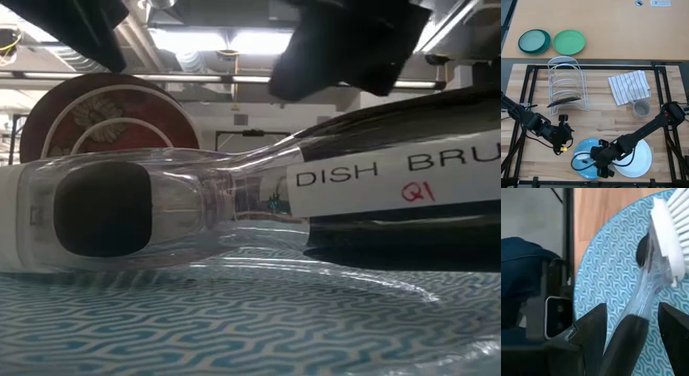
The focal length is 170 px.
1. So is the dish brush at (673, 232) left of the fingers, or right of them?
Right
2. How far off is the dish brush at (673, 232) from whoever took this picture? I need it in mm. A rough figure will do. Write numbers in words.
One hundred thirty-nine millimetres
